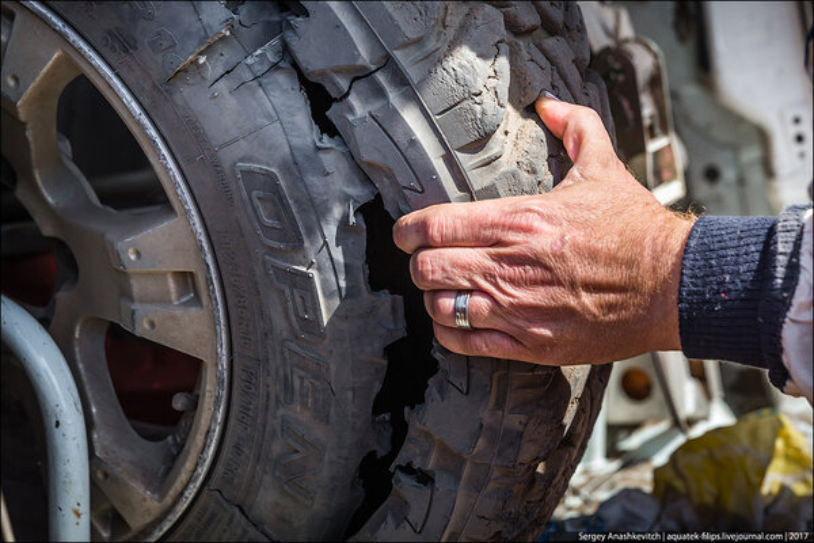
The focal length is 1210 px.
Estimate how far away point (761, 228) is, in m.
0.662
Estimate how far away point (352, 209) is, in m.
0.705
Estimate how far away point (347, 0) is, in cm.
69.5
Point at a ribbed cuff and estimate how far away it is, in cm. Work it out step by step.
Location: (740, 288)
Edge pixels: (726, 359), (753, 217)
Size in pixels = √((753 - 726)² + (359 - 217)²) = 145 px
Actual size ≈ 7.8 cm
Distance = focal length · actual size / size in pixels = 1210 · 7.8 / 145 = 65.1 cm
